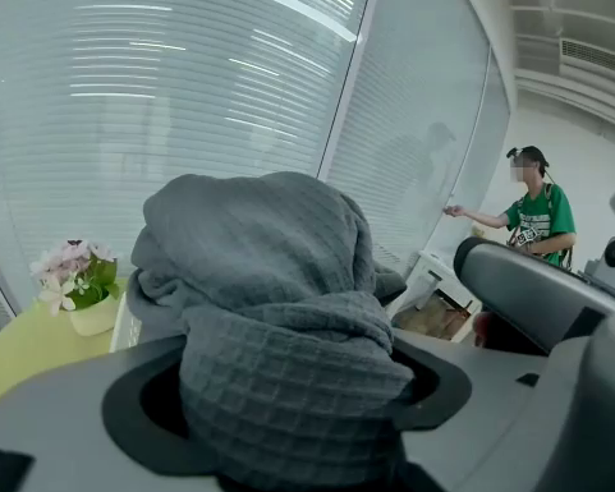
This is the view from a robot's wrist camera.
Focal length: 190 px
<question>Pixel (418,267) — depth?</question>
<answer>Maybe 128.2 centimetres.</answer>
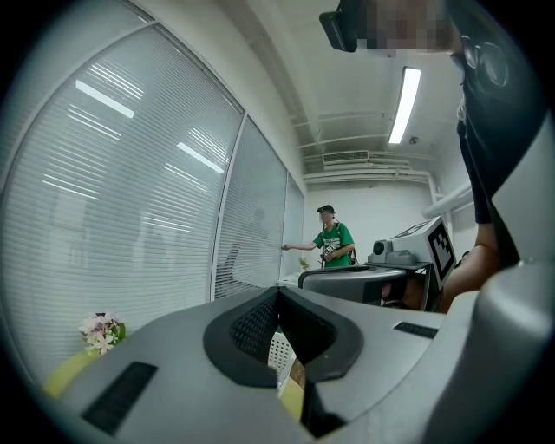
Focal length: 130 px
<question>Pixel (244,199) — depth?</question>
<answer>Maybe 102.5 centimetres.</answer>
